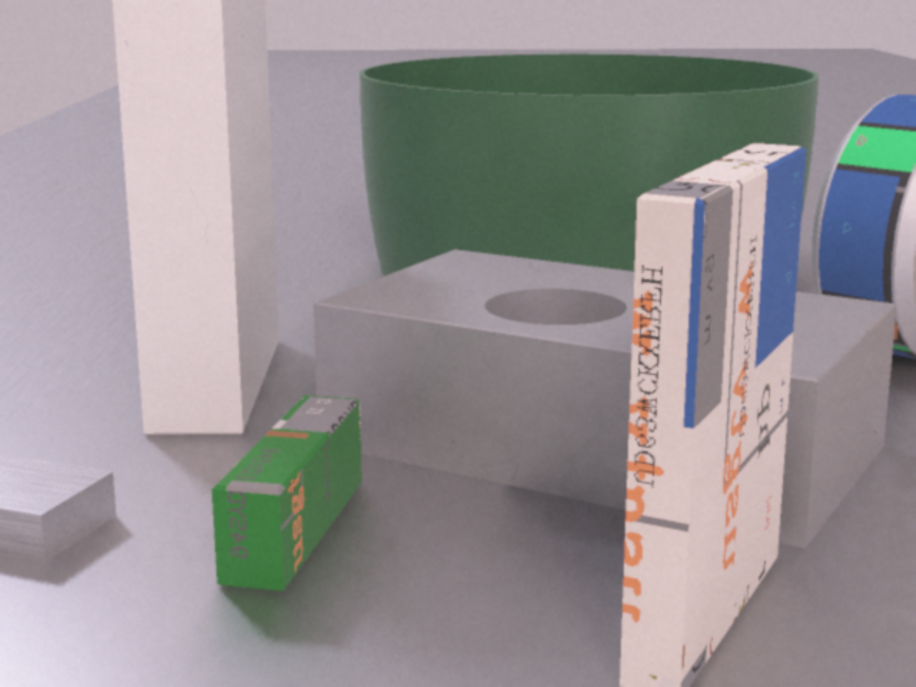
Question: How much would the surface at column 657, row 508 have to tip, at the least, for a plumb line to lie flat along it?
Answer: 0°

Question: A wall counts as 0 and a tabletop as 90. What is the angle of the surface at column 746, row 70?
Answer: 0°

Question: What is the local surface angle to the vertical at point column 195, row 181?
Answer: 0°

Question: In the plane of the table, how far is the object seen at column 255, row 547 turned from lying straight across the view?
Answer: 78°

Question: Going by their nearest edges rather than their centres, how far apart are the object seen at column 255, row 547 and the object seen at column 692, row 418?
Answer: 3.0 inches

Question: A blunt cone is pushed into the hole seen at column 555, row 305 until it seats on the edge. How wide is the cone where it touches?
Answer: 1.5 inches

